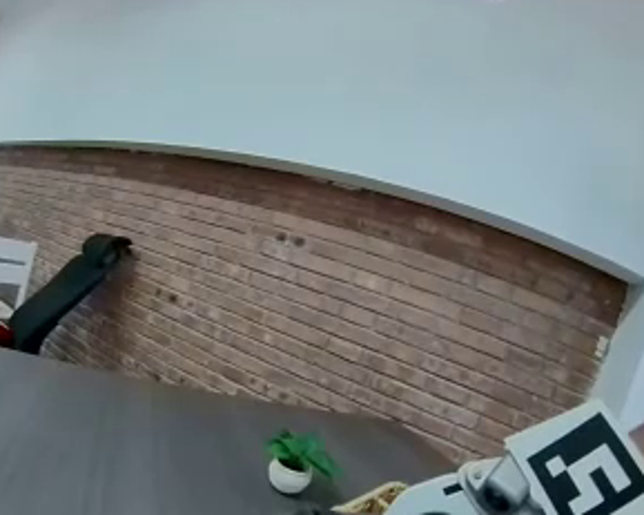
(1) So how far away from us is the brick wall at pixel x=330, y=299 in this picture, in centimetres?
Solution: 110.2
(2) Measure point x=295, y=90 to the brick wall at pixel x=330, y=299, straight line. [centimetres]
Solution: 73.2
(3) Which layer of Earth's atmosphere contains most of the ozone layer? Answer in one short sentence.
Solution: Most of the ozone layer is in the stratosphere.
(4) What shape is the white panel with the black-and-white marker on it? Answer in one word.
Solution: Square
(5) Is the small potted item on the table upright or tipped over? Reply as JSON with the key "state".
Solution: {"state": "upright"}
(6) I'd like to know the distance between point x=500, y=134 and point x=319, y=43. [centimetres]
Solution: 69.9
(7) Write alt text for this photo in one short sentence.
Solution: A small green plant in a white pot sits on a dark table in front of a brick wall.
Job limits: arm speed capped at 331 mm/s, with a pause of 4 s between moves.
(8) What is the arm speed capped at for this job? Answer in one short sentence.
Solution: The arm speed is capped at 331 mm/s.
